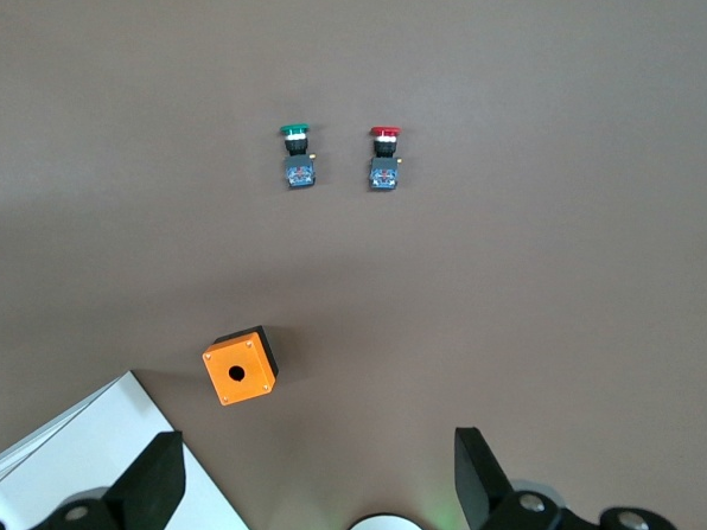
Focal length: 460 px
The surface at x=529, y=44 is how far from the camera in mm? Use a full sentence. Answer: Along the camera's viewing axis, the surface at x=529, y=44 is 580 millimeters out.
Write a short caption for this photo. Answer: Two push buttons and a small box lie on a plain surface beneath a robot gripper.
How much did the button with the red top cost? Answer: Can't tell from the photo.
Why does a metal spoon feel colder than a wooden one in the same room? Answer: Metal conducts heat away from your hand faster than wood does, even though both are at the same temperature.
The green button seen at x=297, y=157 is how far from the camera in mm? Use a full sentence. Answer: Relative to the camera, the green button seen at x=297, y=157 sits at a depth of 587 millimeters.
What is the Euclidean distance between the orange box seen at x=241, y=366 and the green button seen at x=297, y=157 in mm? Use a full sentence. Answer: Taking depth into account, the orange box seen at x=241, y=366 and the green button seen at x=297, y=157 are 283 millimeters apart.
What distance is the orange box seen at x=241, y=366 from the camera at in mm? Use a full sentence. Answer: The depth of the orange box seen at x=241, y=366 is 603 millimeters.
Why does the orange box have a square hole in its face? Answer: The hole in its orange face is actually round, not square.
